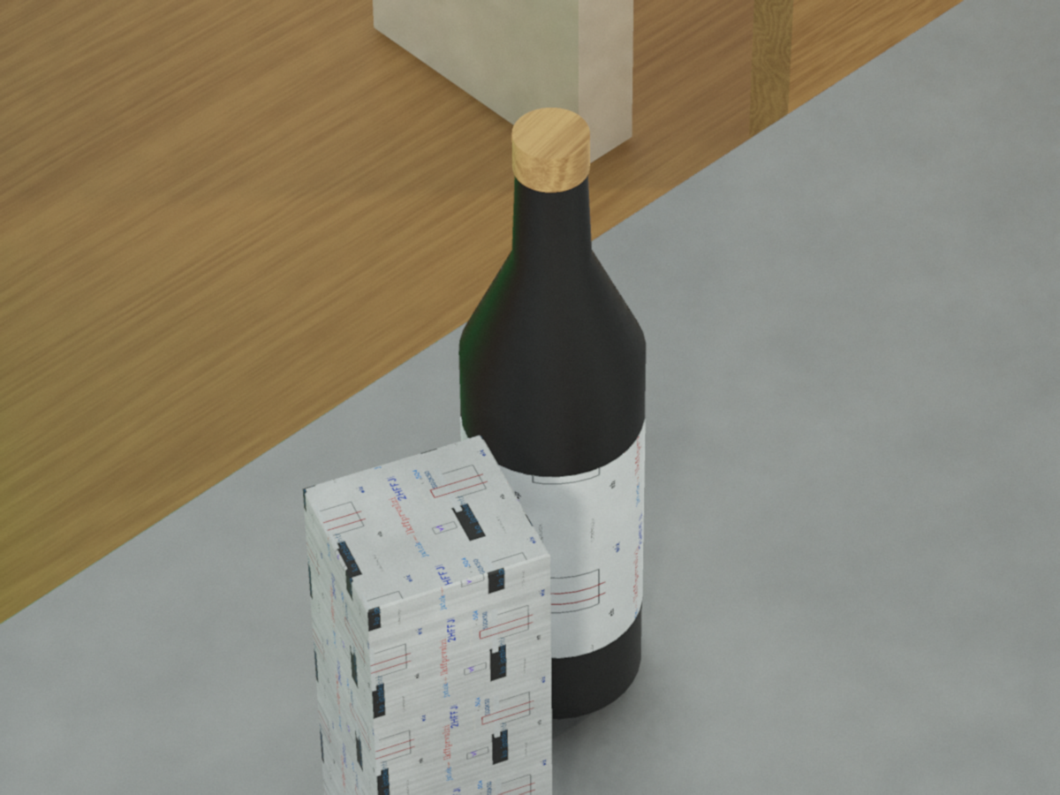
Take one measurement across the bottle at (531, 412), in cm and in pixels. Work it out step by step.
Physical size ≈ 7.5 cm
Endpoints: (460, 412), (645, 414)
Size in the image = sqrt((645 - 460)^2 + (414 - 412)^2) = 185 px
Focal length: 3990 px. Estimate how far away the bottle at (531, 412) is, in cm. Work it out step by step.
Depth = focal length * physical size / size in the image = 3990 * 7.5 / 185 = 161.8 cm
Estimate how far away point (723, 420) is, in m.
1.845
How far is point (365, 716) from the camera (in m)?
1.554
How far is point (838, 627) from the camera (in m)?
1.754
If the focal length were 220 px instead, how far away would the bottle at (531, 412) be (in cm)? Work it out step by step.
Depth = focal length * physical size / size in the image = 220 * 7.5 / 185 = 8.9 cm
